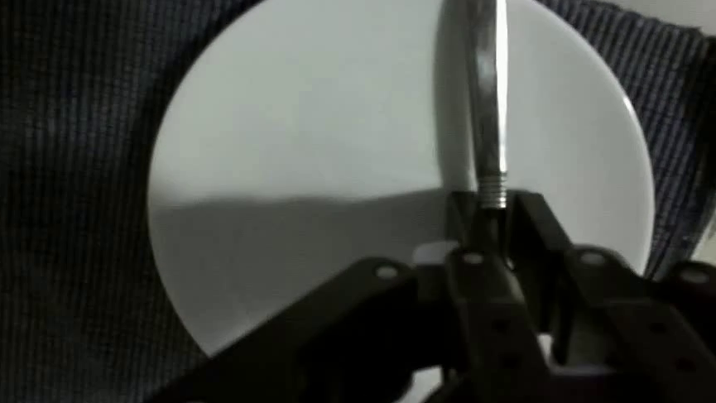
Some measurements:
I need the actual distance from the fork at 485,56 to the plate at 325,82, not the on-screen one. Report lengths in mm.
=> approximately 43mm
is the point at 646,302 nearer to camera compared to the point at 213,217
(Y/N)
=> Y
what is distance of the fork at 485,56 to the camera
Report lengths in mm.
=> approximately 153mm
Is the distance from the camera to the point at 6,129 greater than the distance to the point at 467,343? (Y/N)
=> Y
The point at 201,101: less than 71mm from camera? (Y/N)
=> N
Distance, the point at 467,343 to the point at 201,101? Report lengths in mm.
=> approximately 105mm
Which is farther from the spot the photo was taken from, the plate at 325,82 or the point at 607,370?
=> the plate at 325,82
